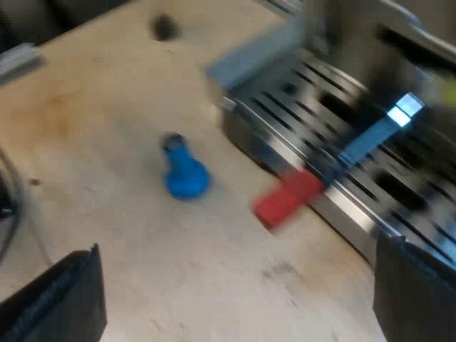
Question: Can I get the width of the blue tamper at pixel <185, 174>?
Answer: 43 mm

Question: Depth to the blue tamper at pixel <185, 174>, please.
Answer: 466 mm

